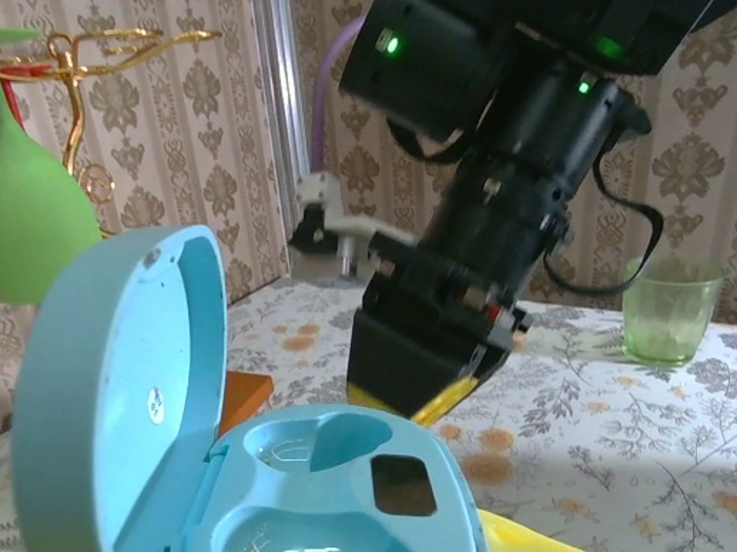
From the camera's view, does putting your hand on the right side of the lid and pushing move the lid toward the translucent green cup?
a: yes b: no
=> b: no
Using a heat-style depth colormap where near is light and far is dark, would the translucent green cup or the lid be the darker patch? Choose the translucent green cup or the lid.
a: the translucent green cup b: the lid
=> a: the translucent green cup
If the translucent green cup should be pushed toward the lid, do the fingers go on its left or right side in the camera image?
a: right b: left
=> a: right
A time-of-flight sensor at the camera times light round trips. Which gives the shorter round trip: the lid or the translucent green cup?
a: the lid b: the translucent green cup
=> a: the lid
